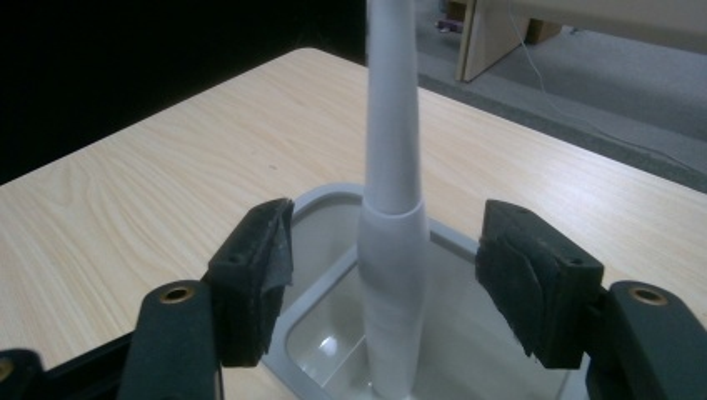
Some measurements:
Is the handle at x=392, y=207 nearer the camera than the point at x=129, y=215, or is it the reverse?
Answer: the handle at x=392, y=207
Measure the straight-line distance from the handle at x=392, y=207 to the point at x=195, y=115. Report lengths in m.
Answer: 0.388 m
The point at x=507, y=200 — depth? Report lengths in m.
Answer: 0.301 m
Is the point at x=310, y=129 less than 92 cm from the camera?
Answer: yes
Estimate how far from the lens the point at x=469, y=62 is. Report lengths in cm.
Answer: 156.6 cm
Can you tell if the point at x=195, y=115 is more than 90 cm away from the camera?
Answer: no
